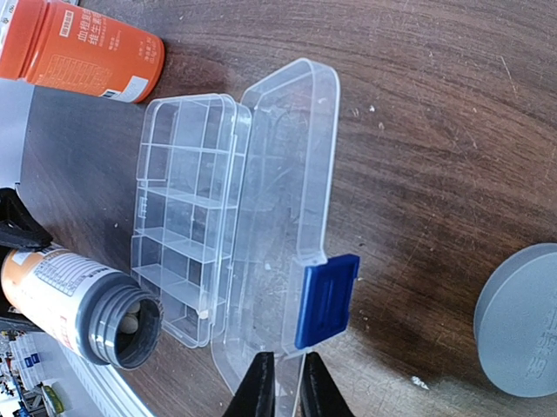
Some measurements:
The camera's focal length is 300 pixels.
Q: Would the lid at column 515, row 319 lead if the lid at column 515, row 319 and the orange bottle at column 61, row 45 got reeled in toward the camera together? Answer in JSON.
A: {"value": "yes"}
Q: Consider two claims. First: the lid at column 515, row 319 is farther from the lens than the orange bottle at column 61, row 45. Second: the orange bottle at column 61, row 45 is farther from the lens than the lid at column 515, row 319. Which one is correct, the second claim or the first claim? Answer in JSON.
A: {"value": "the second claim"}
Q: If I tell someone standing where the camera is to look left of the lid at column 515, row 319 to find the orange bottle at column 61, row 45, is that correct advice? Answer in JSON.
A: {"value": "yes"}
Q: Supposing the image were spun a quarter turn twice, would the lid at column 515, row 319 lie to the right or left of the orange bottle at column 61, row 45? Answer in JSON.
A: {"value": "left"}
